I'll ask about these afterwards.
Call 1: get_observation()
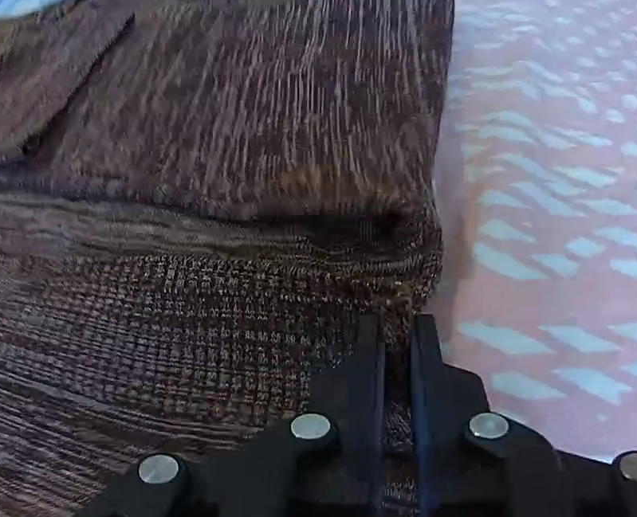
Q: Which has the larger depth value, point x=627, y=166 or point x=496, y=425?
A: point x=627, y=166
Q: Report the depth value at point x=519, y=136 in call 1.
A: 196 millimetres
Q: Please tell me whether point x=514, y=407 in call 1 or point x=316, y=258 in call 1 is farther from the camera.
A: point x=316, y=258 in call 1
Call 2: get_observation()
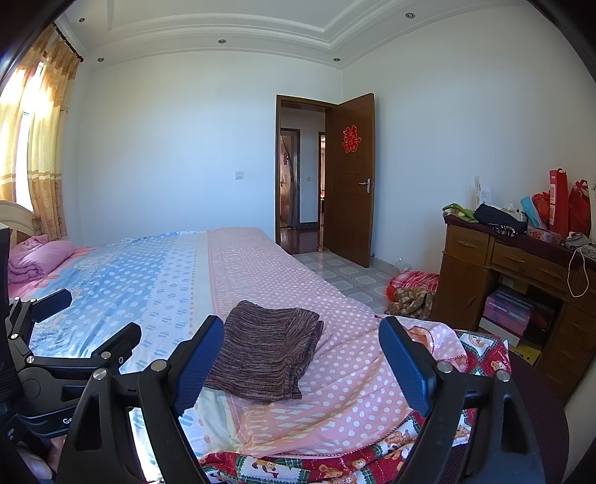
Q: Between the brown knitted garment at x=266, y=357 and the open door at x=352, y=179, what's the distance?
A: 2515 millimetres
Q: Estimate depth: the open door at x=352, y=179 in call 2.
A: 2553 millimetres
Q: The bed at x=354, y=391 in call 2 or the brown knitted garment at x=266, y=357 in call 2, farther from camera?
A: the brown knitted garment
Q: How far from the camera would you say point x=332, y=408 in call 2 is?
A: 300 millimetres
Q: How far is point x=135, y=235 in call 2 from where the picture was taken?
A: 2089 millimetres
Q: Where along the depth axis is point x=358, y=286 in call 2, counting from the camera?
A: 2095 millimetres
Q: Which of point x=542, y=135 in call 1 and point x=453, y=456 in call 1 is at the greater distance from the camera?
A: point x=542, y=135 in call 1
